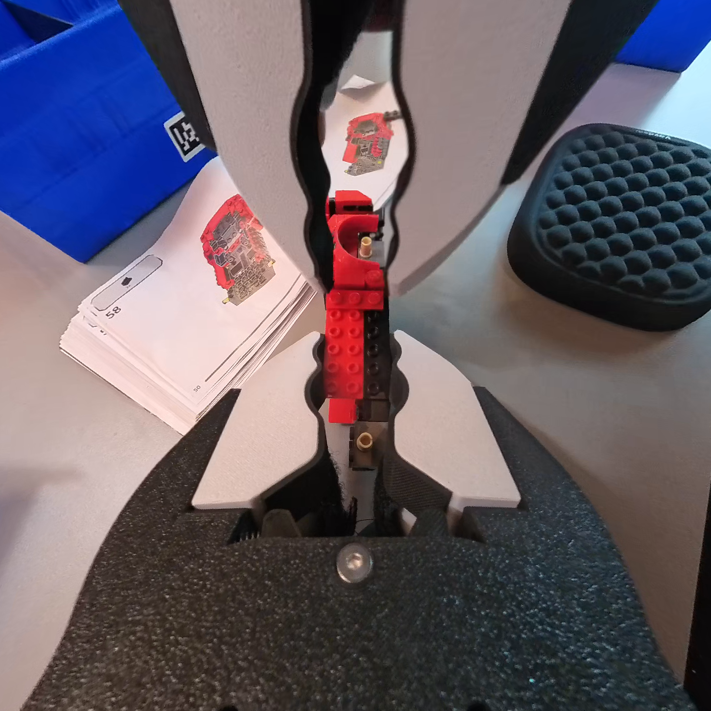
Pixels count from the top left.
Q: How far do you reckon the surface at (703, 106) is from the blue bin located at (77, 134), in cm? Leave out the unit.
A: 51.3
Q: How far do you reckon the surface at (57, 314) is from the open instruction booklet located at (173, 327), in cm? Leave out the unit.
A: 8.8
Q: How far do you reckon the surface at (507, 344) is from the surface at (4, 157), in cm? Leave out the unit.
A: 30.7
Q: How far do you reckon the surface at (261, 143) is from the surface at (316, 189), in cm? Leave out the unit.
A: 1.7
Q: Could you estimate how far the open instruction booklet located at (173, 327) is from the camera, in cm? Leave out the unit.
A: 20.0
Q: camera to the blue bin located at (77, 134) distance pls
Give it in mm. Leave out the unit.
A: 185
